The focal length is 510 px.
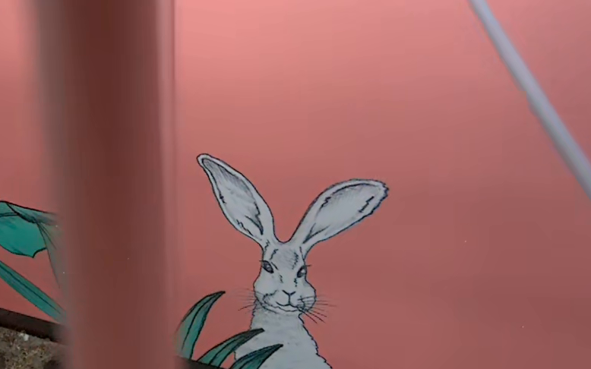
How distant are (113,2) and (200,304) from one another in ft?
1.892

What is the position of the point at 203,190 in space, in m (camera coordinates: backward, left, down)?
(-0.499, 0.092, 0.006)

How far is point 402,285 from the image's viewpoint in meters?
0.527

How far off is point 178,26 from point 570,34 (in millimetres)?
264

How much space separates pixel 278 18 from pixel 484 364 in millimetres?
378

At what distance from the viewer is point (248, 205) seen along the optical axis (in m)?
0.501

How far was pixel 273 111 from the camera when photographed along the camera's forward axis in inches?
17.33

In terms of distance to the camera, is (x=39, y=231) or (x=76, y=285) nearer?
(x=76, y=285)

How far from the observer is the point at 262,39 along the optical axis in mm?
405

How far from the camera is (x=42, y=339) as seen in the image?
2.074ft

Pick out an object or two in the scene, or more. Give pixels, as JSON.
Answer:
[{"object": "pink hanger", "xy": [121, 108]}]

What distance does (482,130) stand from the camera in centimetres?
42.8

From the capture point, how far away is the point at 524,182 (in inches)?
17.61

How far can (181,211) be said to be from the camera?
1.702ft

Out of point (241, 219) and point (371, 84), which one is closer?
point (371, 84)

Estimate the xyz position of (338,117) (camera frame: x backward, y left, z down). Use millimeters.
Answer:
(-436, -30, -50)

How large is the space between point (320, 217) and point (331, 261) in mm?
51

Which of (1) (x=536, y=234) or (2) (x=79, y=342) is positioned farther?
(1) (x=536, y=234)
